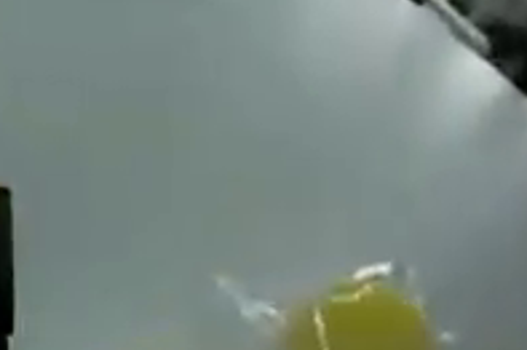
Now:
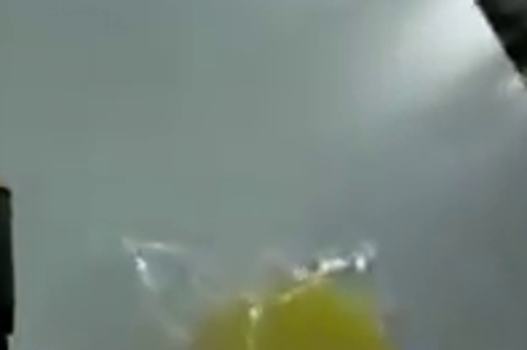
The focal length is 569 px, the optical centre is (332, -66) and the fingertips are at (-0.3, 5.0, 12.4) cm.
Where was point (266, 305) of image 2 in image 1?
[325, 305]
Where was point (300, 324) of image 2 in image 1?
[354, 315]
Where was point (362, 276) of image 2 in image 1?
[391, 278]
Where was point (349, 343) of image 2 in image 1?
[394, 323]
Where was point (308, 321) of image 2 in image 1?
[360, 312]
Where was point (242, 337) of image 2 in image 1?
[313, 329]
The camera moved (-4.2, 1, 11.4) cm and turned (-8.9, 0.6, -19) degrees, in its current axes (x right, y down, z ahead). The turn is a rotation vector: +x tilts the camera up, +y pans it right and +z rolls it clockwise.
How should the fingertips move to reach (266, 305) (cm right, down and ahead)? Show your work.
In image 1: (325, 305)
Lens distortion: too large to triangulate
Depth by eye ≈ 18.2 cm
Right of the camera ≈ -2.5 cm
Down from the camera ≈ 14.2 cm
From the fingertips = (right, down, depth) - fingertips = (-2.5, 14.2, 18.2) - (-0.3, 5.0, 12.4) = (-2.2, 9.2, 5.8) cm
Between the fingers? no
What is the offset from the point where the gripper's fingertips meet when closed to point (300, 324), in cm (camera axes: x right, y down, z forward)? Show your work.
In image 1: (354, 315)
Lens distortion: too large to triangulate
Depth by eye ≈ 18.1 cm
Right of the camera ≈ -1.2 cm
Down from the camera ≈ 15.1 cm
From the fingertips = (right, down, depth) - fingertips = (-1.2, 15.1, 18.1) - (-0.3, 5.0, 12.4) = (-0.9, 10.1, 5.7) cm
Between the fingers? no
